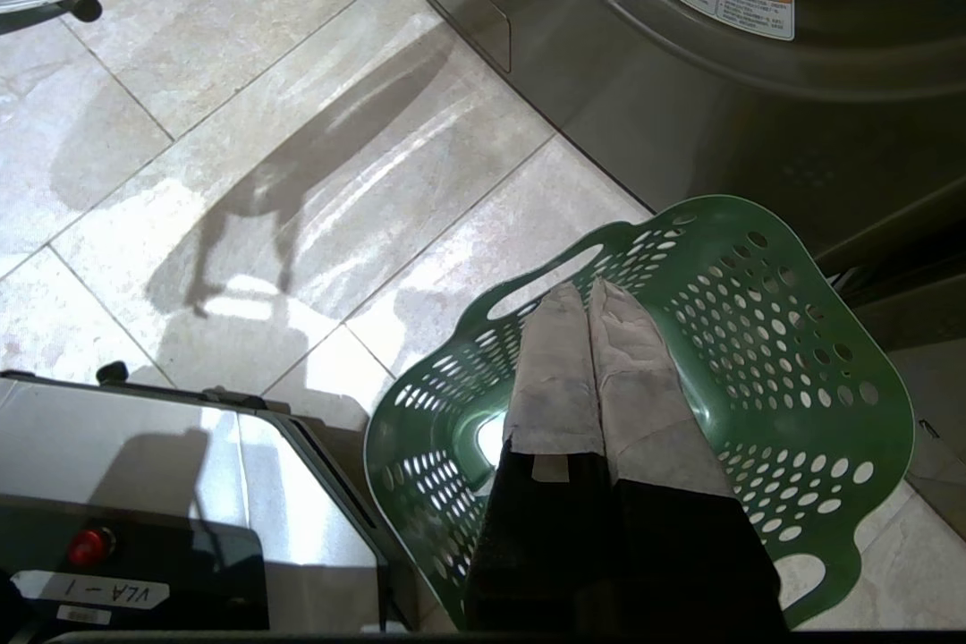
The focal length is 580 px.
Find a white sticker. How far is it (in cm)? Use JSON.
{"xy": [104, 591], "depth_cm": 45.3}
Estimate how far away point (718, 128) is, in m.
0.49
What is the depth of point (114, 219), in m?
0.75
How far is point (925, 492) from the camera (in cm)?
71.5
